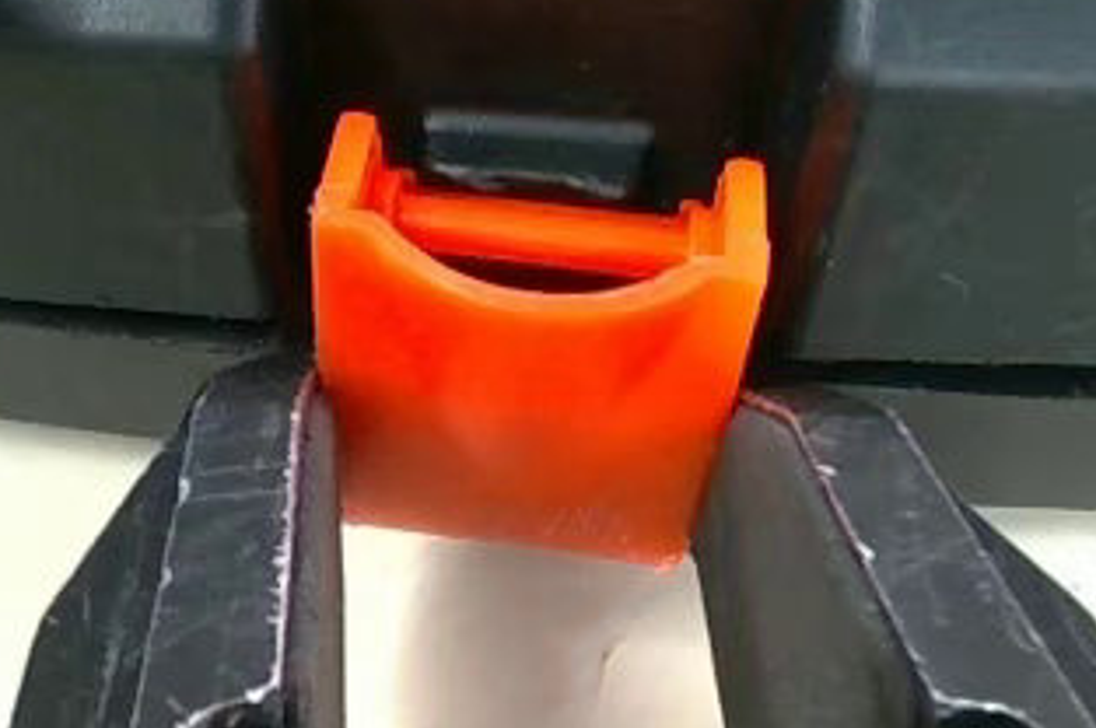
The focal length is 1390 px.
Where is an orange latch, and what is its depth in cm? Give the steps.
Position in the image: (505, 411)
Edges: (318, 315), (742, 366)
Size in the image = sqrt((742 - 318)**2 + (366 - 315)**2) = 427 px
Physical size ~ 2.6 cm
Depth = focal length * physical size / size in the image = 1390 * 2.6 / 427 = 8.5 cm
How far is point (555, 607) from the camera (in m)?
0.125
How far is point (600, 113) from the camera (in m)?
0.090
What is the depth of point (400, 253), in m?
0.083
